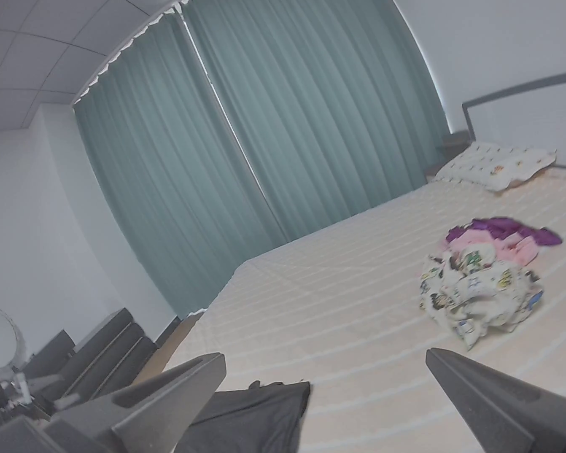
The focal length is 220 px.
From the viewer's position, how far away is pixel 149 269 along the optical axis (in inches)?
90.70

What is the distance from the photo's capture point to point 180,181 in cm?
197.0

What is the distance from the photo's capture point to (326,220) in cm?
185.3

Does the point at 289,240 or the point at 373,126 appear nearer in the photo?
the point at 373,126

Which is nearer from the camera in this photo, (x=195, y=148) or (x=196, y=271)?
(x=195, y=148)

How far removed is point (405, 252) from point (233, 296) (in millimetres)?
879

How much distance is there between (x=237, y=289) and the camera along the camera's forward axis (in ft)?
3.959

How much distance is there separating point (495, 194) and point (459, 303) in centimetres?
78.0

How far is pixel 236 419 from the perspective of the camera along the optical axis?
373mm

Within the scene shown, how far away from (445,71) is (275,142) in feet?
4.715

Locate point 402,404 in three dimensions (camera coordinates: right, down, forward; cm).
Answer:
(19.4, 30.1, 26.1)

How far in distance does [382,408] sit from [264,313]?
58.0 centimetres

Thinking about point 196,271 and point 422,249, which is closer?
point 422,249

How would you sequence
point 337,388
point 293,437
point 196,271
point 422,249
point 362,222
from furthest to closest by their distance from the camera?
point 196,271 → point 362,222 → point 422,249 → point 337,388 → point 293,437

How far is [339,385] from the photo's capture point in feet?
1.210

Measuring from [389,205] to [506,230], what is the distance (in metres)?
0.890

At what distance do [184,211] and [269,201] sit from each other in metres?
0.847

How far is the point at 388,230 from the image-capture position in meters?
0.949

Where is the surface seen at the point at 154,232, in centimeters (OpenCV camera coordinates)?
(-133.9, 3.9, 216.5)

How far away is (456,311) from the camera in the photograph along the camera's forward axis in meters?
0.310

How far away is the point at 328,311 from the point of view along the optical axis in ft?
2.064

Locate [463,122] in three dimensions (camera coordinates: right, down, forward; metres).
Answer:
(1.325, -0.842, 1.240)

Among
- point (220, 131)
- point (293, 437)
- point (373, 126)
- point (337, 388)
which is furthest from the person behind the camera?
point (220, 131)
